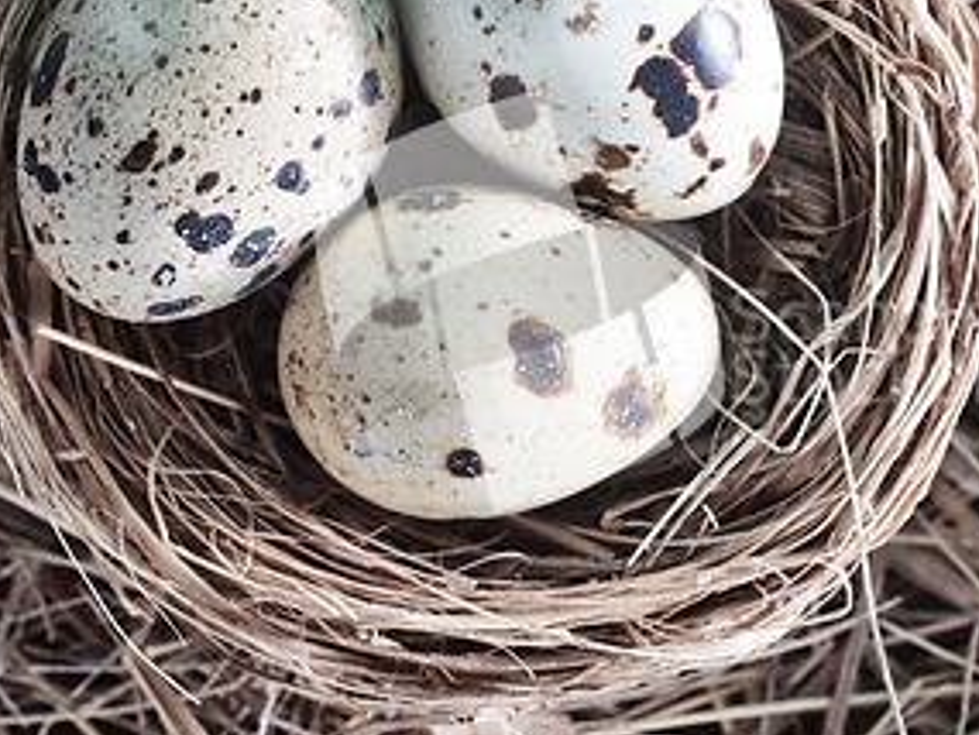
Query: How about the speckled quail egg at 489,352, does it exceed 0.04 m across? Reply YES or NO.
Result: NO
